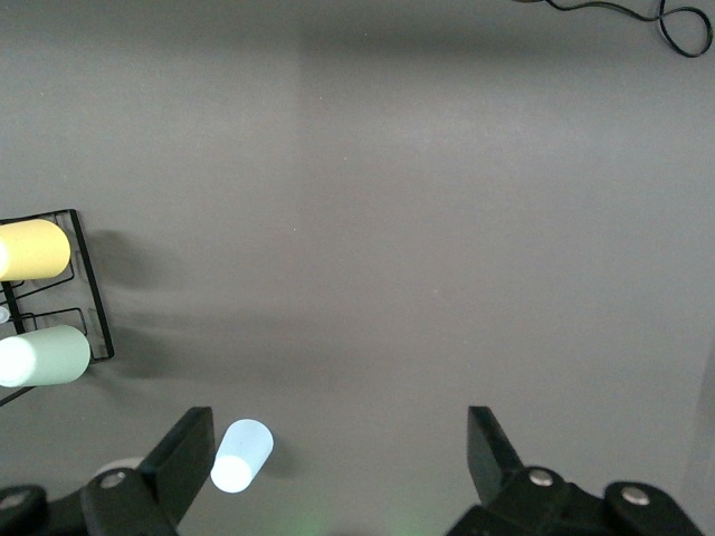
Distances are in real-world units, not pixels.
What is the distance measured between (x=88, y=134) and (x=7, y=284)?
0.842 feet

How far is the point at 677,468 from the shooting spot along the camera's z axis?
25.66 inches

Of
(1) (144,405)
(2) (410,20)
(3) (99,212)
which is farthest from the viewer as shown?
(1) (144,405)

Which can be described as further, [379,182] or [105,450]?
[105,450]

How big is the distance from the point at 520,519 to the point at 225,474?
1.927ft

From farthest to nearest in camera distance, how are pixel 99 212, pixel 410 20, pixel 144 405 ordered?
pixel 144 405, pixel 99 212, pixel 410 20

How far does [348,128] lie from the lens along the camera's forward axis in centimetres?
57.8

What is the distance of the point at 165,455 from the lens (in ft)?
0.386

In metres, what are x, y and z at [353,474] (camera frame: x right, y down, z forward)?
(-0.011, 0.320, 0.674)

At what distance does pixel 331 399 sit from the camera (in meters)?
0.651

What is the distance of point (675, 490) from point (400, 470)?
1.386 feet

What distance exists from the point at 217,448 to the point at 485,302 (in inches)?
18.46

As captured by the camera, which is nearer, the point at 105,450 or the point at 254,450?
the point at 254,450

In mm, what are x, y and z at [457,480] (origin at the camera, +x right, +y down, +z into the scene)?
(151, 329, 669)

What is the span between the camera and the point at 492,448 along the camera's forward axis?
0.120 metres

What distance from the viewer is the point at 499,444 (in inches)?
4.79

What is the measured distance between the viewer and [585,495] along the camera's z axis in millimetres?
104

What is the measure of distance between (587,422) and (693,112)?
17.83 inches

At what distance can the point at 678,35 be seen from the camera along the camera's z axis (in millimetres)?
542

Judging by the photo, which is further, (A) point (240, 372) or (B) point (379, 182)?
(A) point (240, 372)

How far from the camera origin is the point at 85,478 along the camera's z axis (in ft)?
2.276

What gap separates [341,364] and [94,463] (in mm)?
438

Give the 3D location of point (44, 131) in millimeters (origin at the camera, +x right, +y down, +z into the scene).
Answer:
(-439, -192, 593)
